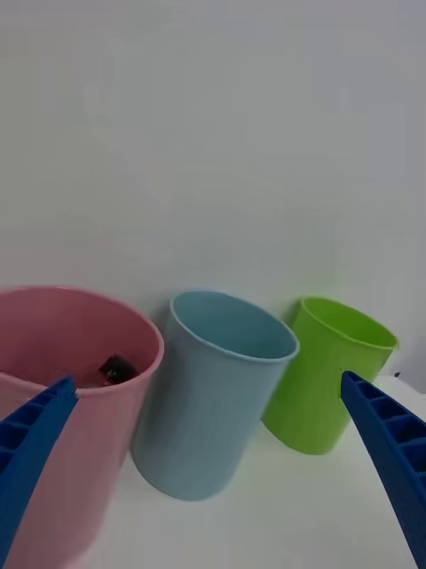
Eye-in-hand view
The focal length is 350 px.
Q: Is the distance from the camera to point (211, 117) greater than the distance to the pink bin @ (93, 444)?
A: yes
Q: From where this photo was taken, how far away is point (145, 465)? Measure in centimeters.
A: 44.5 centimeters or so.
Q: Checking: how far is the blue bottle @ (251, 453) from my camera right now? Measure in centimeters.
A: No blue bottle in view, so I can't say.
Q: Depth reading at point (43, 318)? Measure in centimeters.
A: I'd say 36.4 centimeters.
